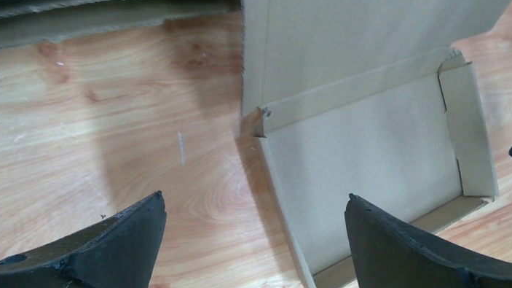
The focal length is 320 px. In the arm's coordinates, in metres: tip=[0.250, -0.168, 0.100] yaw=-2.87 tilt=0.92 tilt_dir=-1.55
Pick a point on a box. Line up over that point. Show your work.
Box: pixel (360, 85)
Going straight down, the gripper lands at: (216, 184)
Error right in the picture ≈ 0.116 m
Error up in the picture ≈ 0.082 m
Picture right, in the arm's axes = (cos(yaw), sin(yaw)) = (cos(-2.87), sin(-2.87)) = (-0.963, -0.268)
Picture up, in the arm's axes = (-sin(yaw), cos(yaw)) = (0.268, -0.963)
Move = error right × picture right + error up × picture up = 0.116 × (-0.963, -0.268) + 0.082 × (0.268, -0.963) = (-0.090, -0.110) m
Goal = tip + move = (0.250, -0.168) + (-0.090, -0.110) = (0.160, -0.278) m
Length of the move = √((-0.090)² + (-0.110)²) = 0.142 m
Already lined up (within 0.02 m)? 0.142 ≥ 0.02, so no
